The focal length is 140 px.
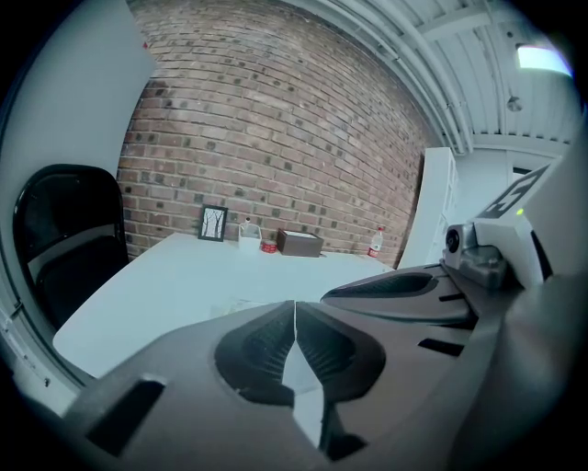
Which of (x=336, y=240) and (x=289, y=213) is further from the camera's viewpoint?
(x=336, y=240)

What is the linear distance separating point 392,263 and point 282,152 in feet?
4.663

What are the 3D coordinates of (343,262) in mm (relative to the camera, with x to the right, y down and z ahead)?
(257, 154, 691)

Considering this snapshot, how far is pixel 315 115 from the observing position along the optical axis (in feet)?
1.955

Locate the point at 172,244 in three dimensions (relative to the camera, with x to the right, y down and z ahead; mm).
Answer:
(-445, 41, 412)

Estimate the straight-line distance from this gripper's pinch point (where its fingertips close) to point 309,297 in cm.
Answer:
27.5

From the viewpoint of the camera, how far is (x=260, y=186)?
0.610 metres

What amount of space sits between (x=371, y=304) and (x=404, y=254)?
1487 millimetres

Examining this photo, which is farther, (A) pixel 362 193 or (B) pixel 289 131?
(A) pixel 362 193

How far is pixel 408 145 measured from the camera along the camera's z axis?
92.0 centimetres

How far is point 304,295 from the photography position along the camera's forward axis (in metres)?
0.357

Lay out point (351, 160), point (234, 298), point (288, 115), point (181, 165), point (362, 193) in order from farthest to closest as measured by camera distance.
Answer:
point (362, 193) → point (351, 160) → point (288, 115) → point (181, 165) → point (234, 298)

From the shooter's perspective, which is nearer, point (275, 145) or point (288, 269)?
point (288, 269)

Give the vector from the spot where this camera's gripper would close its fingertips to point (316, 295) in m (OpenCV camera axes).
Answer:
(0.056, 0.124, 0.259)

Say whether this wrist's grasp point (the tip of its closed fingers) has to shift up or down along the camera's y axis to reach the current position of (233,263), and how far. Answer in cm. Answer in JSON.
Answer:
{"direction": "down", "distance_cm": 4.7}

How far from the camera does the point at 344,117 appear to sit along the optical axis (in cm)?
65.2

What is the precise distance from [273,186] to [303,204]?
7.21 inches

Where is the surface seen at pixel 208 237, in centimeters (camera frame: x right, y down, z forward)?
(-36.9, 2.0, 54.2)

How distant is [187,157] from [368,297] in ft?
2.372

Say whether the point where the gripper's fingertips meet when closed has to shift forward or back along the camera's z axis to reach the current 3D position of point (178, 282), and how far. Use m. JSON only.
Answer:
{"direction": "forward", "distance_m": 0.151}

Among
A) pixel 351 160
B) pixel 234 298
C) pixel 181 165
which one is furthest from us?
pixel 351 160

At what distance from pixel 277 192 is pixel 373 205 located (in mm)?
697

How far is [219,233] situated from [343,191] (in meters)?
0.700

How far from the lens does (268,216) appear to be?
662 millimetres

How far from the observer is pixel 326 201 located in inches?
29.70

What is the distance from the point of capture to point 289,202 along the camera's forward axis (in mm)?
682

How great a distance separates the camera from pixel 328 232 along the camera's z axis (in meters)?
0.815
